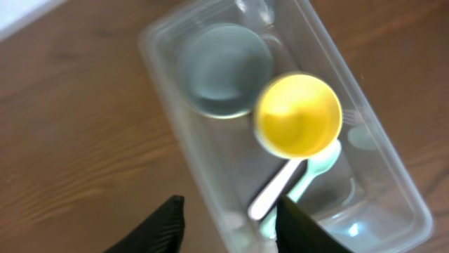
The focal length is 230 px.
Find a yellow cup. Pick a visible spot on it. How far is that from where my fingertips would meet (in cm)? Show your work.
Where the fingertips would meet: pixel (223, 207), depth: about 9.5 cm
Yellow cup: pixel (298, 115), depth: about 25.7 cm
Forward = object depth - fingertip depth = 25.7 - 9.5 = 16.2 cm
Right of the fingertips: about 8.3 cm
Down from the fingertips: about -4.6 cm
Distance = sqrt(forward^2 + right^2 + down^2) = sqrt(16.2^2 + 8.3^2 + (-4.6)^2) = 18.8 cm
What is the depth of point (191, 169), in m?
0.343
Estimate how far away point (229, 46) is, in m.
0.313
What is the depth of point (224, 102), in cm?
33.1
